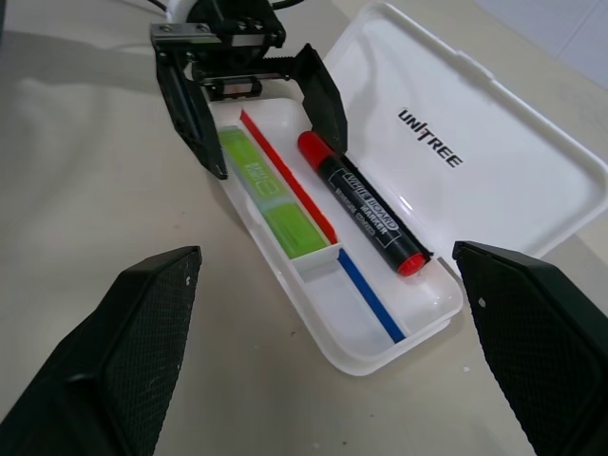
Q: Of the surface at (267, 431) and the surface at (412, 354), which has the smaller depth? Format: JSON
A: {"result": "surface at (267, 431)"}
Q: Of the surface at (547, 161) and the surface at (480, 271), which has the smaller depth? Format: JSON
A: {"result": "surface at (480, 271)"}
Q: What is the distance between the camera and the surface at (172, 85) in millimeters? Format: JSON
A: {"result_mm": 199}
